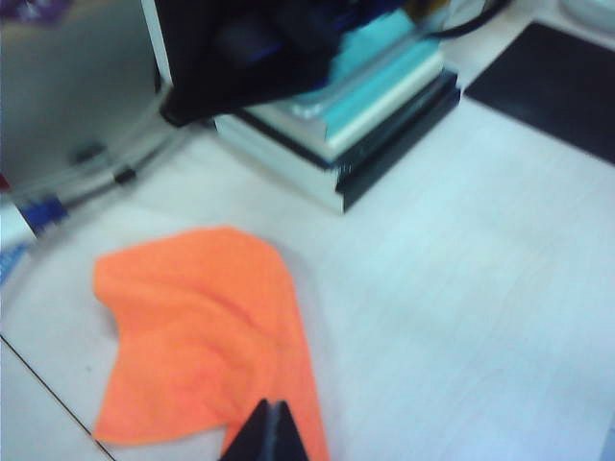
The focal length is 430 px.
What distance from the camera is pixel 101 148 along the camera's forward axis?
0.53m

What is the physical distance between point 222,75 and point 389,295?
0.32 metres

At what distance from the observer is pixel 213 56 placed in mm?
181

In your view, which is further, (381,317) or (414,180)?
(414,180)

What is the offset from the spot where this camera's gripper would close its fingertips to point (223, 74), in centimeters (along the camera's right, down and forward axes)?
(-2.9, -10.4, 8.9)

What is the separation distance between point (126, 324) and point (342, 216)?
0.25 metres

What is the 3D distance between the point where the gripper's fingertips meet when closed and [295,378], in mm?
265

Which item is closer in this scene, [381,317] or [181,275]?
[181,275]

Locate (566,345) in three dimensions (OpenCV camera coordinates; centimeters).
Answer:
(24.5, 11.1, 42.8)

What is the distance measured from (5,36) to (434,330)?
1.733ft

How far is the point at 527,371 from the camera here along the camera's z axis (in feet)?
1.34

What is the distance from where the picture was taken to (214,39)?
0.576 feet

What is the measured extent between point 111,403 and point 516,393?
354 millimetres

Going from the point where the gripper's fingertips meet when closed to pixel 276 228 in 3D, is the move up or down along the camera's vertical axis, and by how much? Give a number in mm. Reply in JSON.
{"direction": "up", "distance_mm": 42}

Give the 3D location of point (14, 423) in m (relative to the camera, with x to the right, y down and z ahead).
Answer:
(-0.248, 0.158, 0.358)

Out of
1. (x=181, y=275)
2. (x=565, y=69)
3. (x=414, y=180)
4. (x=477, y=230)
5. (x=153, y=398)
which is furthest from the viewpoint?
(x=565, y=69)

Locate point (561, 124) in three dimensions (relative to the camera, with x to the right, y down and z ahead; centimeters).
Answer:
(35.7, -15.6, 63.7)

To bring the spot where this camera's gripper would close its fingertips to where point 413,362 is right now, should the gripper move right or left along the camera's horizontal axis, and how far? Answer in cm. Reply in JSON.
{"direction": "right", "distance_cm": 10.1}

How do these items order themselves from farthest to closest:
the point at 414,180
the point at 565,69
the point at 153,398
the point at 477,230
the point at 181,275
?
the point at 565,69, the point at 414,180, the point at 477,230, the point at 181,275, the point at 153,398

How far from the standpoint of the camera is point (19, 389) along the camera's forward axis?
375 millimetres

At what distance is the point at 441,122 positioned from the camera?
24.78 inches

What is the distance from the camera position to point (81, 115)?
0.49 meters

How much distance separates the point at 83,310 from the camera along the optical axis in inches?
16.61

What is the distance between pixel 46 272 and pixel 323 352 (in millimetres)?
292

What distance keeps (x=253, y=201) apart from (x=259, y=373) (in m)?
0.23

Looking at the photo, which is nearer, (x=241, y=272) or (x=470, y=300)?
(x=241, y=272)

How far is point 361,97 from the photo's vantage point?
1.652ft
